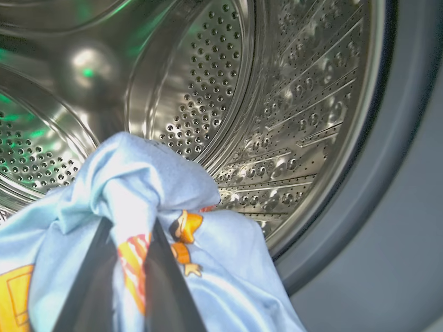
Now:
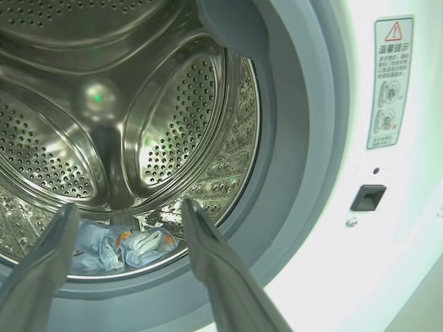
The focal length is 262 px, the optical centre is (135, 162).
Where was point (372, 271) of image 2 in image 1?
out of view
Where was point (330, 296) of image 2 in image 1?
out of view
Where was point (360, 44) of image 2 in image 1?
out of view
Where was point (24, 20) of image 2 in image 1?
out of view
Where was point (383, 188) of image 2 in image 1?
out of view
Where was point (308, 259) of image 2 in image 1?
out of view
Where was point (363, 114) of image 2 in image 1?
out of view
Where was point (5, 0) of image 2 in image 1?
out of view
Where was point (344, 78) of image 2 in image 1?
out of view
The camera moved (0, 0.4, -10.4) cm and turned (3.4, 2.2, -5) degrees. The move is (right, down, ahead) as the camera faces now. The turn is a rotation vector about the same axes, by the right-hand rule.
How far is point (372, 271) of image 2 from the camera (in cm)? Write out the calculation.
Same point in image 1: out of view, so can't triangulate
Estimated depth ≈ 20.6 cm
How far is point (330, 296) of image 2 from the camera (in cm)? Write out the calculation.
Same point in image 1: out of view, so can't triangulate
Estimated depth ≈ 22.1 cm
